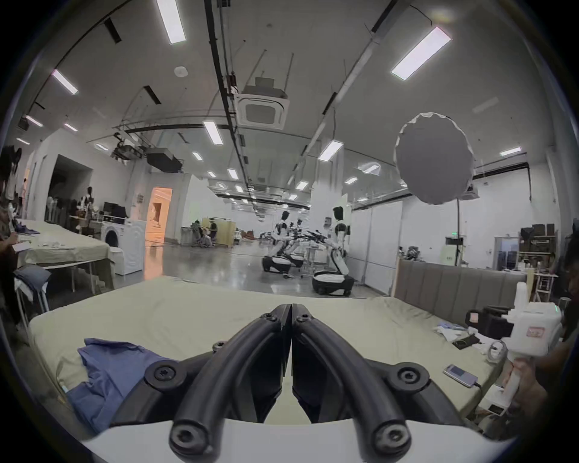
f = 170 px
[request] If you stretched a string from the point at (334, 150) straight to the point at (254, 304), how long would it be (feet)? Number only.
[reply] 14.9
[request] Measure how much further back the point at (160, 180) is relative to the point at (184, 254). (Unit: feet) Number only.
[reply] 4.7
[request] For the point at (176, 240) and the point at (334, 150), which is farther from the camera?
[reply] point at (176, 240)
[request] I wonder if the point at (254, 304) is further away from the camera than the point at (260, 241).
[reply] Nope.
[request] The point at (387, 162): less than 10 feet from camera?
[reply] Nope.
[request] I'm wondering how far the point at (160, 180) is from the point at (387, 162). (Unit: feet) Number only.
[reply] 35.4
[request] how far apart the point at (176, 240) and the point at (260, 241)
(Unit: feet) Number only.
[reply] 12.9
